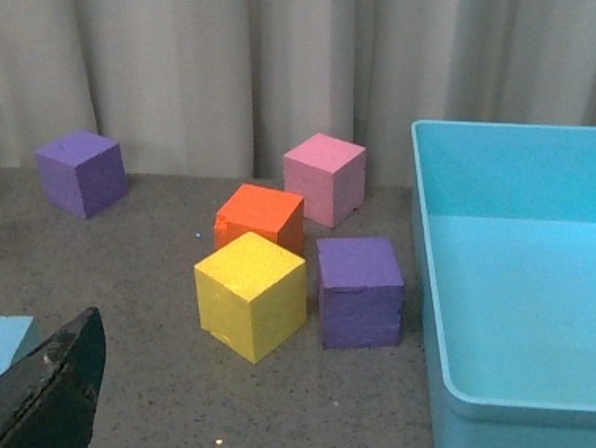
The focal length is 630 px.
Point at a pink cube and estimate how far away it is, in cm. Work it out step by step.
Location: (324, 169)
Endpoints: (324, 134), (324, 224)
Apparent size = 224 - 134 = 90 px
Real size ≈ 9.3 cm
Depth = focal length · real size / apparent size = 630 · 9.3 / 90 = 65.1 cm
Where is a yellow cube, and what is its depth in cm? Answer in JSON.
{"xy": [251, 283], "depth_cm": 44.6}
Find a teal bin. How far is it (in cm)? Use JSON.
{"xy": [552, 231], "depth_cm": 61.2}
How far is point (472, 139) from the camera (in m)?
0.600
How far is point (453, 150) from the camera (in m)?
0.607
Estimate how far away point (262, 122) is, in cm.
70.6
